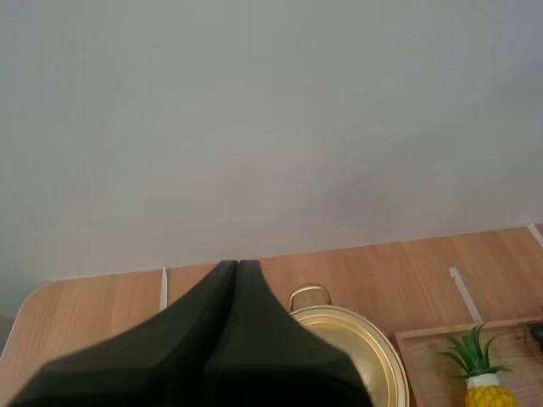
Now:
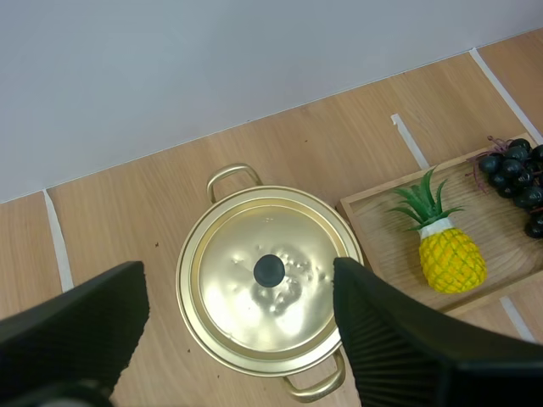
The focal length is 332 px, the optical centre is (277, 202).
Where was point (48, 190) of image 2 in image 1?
[167, 269]
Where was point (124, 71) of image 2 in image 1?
[254, 204]
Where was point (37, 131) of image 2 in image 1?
[183, 230]
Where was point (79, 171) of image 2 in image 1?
[192, 260]
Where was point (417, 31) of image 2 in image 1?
[476, 206]
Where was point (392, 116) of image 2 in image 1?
[450, 269]
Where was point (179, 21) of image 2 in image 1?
[300, 182]
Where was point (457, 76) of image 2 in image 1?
[515, 245]
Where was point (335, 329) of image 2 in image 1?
out of view
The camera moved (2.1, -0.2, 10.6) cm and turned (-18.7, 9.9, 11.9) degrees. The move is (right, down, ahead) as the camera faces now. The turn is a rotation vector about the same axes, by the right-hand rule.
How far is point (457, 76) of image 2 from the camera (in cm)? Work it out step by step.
Match in image 1: (515, 245)
Lens distortion: small
With the camera's turn undone = (515, 245) rotated by (18.7, -9.9, -11.9) degrees = (436, 96)
Parallax in x = 436 − 457 = -21 px
Pixels from centre = 436 − 277 = 159 px
Depth = (focal length × move right − pixels from centre × move ahead) / parallax = (332 × 2.1 − 159 × 10.6) / (-21) = (697.2 − 1685.4) / (-21) = -988.2 / (-21) = 47.1 cm
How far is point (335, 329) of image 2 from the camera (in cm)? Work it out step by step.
Match in image 1: out of view, so can't triangulate
Depth by eye ≈ 28.5 cm
